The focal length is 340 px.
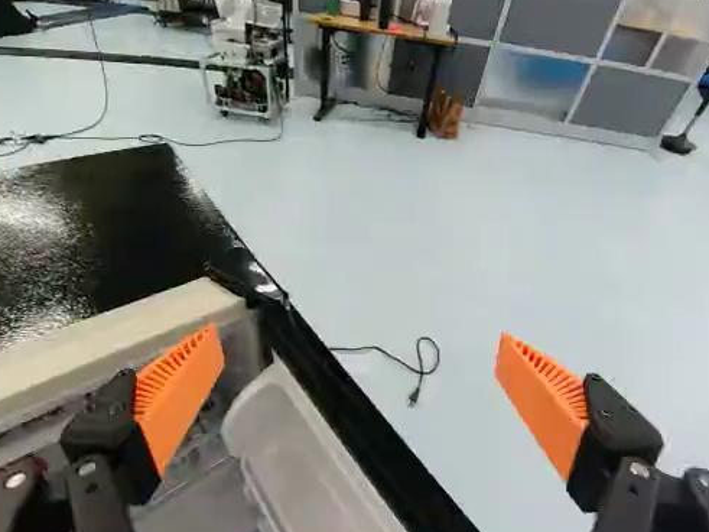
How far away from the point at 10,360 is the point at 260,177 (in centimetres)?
198.5

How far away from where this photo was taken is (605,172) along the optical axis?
2.670 metres

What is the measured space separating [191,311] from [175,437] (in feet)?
0.699

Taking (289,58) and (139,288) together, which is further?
(289,58)

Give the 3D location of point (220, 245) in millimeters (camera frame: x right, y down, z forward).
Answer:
(-156, -24, 405)

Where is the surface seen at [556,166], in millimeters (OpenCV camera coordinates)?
(1595, -778, 2683)

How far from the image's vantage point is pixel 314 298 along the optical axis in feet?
4.779

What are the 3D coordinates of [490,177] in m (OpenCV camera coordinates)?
(0.969, -0.631, 2.447)

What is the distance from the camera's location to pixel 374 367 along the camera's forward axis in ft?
4.087

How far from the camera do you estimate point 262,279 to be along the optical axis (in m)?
0.355

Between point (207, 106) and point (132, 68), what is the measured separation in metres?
1.268

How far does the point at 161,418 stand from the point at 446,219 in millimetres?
1972

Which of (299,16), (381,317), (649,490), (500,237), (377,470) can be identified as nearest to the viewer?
(649,490)

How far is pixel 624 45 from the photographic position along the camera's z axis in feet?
8.714

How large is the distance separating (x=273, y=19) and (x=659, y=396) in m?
3.178

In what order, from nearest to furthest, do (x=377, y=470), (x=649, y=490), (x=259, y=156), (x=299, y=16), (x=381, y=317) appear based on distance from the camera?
(x=649, y=490)
(x=377, y=470)
(x=381, y=317)
(x=259, y=156)
(x=299, y=16)

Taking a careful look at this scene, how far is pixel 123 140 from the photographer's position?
2.304 metres

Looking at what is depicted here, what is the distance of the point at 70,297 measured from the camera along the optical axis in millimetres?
337

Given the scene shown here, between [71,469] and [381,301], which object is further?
[381,301]

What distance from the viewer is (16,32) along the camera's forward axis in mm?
3974

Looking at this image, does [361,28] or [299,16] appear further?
[299,16]

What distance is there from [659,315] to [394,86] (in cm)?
272.5

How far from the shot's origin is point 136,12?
554.0 cm
